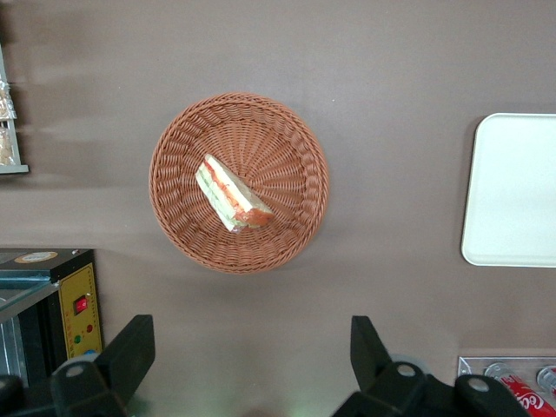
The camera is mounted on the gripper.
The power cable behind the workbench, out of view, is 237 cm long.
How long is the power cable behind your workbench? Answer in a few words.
237 cm long
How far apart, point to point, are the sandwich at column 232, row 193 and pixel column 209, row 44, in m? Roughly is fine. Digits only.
0.26
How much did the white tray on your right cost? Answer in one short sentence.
I can't tell the tray's price from the photo.
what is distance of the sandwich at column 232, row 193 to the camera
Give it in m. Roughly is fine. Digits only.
0.50
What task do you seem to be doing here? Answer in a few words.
Moving a sandwich in or out of a basket
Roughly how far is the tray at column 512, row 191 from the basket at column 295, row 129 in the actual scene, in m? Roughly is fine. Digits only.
0.39
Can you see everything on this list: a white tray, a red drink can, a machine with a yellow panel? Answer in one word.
Yes
